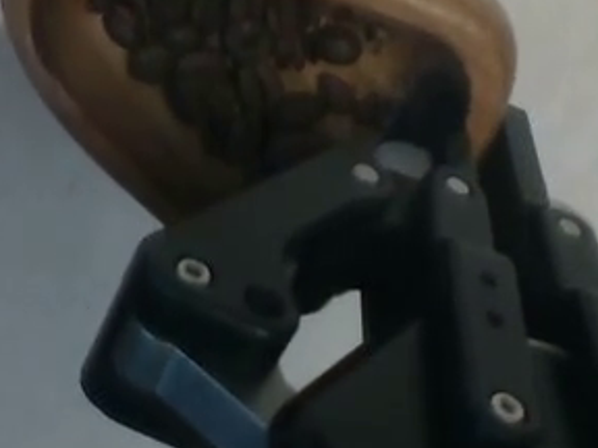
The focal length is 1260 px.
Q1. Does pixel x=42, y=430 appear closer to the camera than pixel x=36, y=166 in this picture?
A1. no

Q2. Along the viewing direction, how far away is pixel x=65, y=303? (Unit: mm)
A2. 451 mm

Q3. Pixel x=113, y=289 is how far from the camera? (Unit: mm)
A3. 449 mm

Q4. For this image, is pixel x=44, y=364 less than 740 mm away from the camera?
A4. yes

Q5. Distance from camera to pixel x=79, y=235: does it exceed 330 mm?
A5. yes

